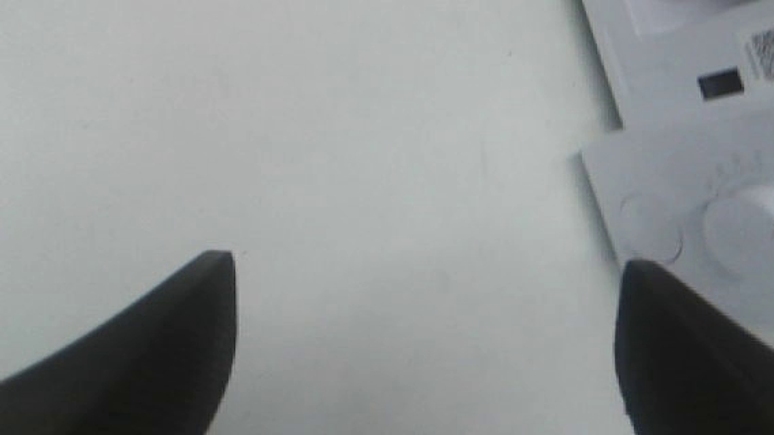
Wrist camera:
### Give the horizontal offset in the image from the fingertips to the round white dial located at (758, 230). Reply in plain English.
Laterally, the round white dial located at (758, 230) lies away from the gripper tips by 12.8 centimeters to the right.

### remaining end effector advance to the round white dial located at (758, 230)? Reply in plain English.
Along where the gripper points, the separation between its tips and the round white dial located at (758, 230) is 13.1 centimeters.

